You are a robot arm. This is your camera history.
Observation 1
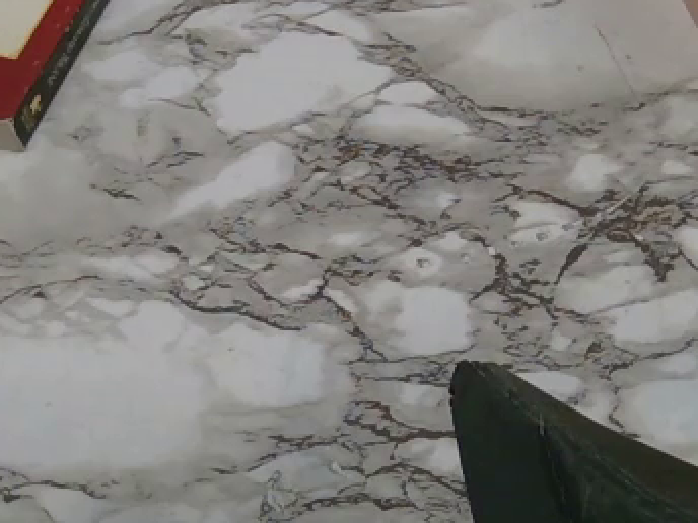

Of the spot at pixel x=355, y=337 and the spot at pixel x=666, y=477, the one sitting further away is the spot at pixel x=355, y=337.
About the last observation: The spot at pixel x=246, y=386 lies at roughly 20.6 cm from the camera.
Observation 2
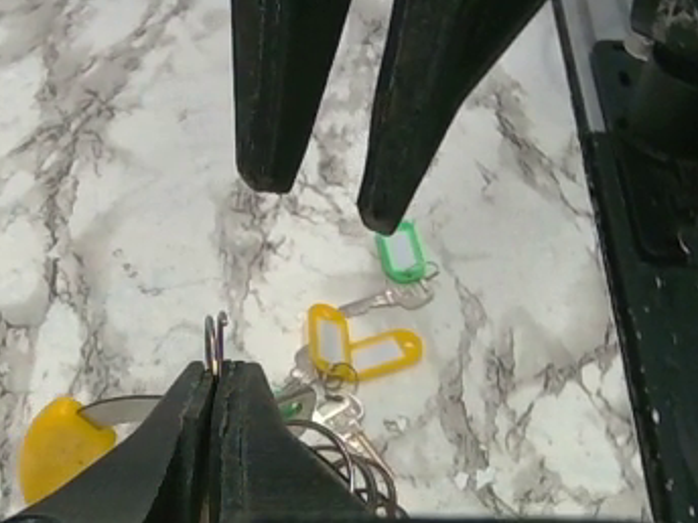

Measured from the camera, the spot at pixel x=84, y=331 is 41.0 cm away.
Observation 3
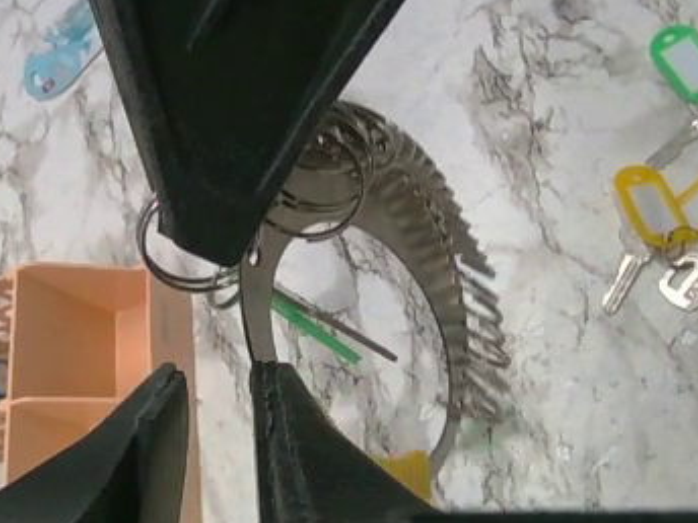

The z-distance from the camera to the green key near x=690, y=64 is 40.5 cm.
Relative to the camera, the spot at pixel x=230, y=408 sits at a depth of 45.6 cm.
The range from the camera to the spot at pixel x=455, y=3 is 48.5 cm.
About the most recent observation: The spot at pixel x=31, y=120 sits 64.3 cm from the camera.
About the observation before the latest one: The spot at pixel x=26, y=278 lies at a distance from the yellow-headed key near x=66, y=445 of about 28.9 cm.
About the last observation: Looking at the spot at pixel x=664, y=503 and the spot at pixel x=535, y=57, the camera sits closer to the spot at pixel x=664, y=503.
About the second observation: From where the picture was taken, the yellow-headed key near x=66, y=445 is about 16.8 cm away.
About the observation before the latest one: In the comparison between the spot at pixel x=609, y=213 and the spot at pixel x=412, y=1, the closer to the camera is the spot at pixel x=412, y=1.
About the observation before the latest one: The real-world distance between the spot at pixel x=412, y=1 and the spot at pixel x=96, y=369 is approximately 32.5 cm.
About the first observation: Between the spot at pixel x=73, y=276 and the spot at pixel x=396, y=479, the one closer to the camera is the spot at pixel x=396, y=479.
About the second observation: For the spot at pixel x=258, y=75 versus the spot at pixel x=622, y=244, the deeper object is the spot at pixel x=622, y=244.
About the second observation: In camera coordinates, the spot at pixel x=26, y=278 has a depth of 43.0 cm.
